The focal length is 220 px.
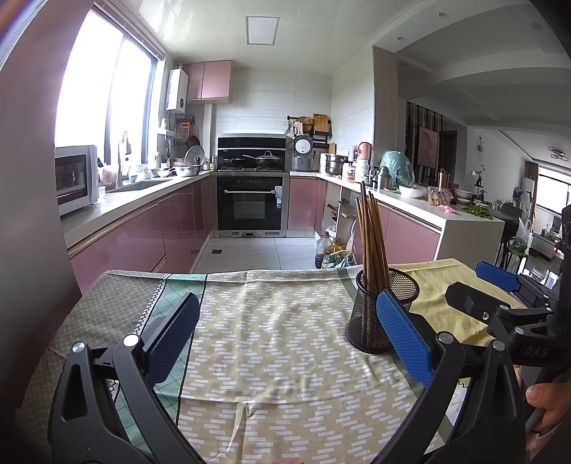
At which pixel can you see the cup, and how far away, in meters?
(367,324), 0.255 meters

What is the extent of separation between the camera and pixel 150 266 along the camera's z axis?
91.2cm

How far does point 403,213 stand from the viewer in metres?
0.99

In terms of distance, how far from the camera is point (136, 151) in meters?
1.77

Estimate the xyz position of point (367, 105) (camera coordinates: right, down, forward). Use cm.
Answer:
(77.1, -120.7, 177.4)

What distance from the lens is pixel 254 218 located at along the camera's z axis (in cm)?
255.2

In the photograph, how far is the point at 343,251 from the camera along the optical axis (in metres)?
1.63

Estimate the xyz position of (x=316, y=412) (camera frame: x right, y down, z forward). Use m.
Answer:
(0.031, 0.195, 0.174)

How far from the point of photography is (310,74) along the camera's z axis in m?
2.54

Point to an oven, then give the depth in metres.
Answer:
(249, 207), 2.504 metres

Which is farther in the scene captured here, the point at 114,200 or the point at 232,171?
the point at 232,171

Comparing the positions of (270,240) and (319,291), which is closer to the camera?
(319,291)

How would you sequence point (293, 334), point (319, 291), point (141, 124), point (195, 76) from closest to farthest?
1. point (293, 334)
2. point (319, 291)
3. point (141, 124)
4. point (195, 76)

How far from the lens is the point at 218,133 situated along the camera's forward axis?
265.3cm

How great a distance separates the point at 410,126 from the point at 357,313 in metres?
3.88

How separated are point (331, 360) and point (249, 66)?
3.24 meters

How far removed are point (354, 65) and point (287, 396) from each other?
2.77 meters

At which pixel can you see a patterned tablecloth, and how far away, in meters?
[271,343], 0.277 meters

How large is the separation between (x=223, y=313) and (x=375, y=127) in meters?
1.99

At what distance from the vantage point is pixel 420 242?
850 millimetres
